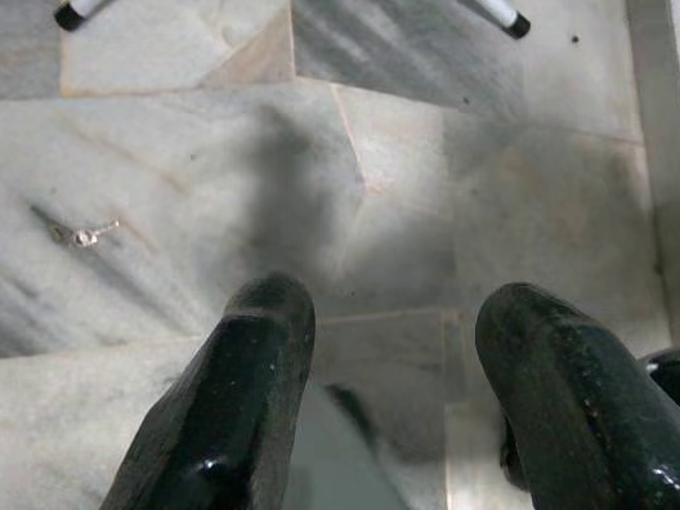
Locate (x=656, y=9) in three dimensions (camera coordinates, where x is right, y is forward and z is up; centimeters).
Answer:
(43.6, 69.8, 33.9)

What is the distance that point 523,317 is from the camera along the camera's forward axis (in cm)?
8.4

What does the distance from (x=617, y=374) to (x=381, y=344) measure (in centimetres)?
59.6

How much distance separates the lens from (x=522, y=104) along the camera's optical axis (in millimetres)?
714

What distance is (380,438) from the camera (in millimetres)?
634

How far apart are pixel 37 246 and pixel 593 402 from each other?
0.706 m

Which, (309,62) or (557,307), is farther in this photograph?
(309,62)

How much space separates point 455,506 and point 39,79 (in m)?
0.749

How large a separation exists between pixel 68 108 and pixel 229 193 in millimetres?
230

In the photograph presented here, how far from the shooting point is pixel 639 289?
0.692 meters

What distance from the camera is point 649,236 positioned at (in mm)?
704

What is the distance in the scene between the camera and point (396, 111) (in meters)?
0.698

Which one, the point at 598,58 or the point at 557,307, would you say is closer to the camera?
the point at 557,307

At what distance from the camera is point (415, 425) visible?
2.098 ft

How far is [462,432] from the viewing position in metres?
0.644

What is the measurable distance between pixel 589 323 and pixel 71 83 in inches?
29.33

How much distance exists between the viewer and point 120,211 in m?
0.654

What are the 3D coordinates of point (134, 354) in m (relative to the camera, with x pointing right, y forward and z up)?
(-0.246, 0.629, -0.120)

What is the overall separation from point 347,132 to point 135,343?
1.228 ft

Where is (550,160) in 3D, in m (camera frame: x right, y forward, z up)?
(0.291, 0.707, 0.131)

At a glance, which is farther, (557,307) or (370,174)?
(370,174)
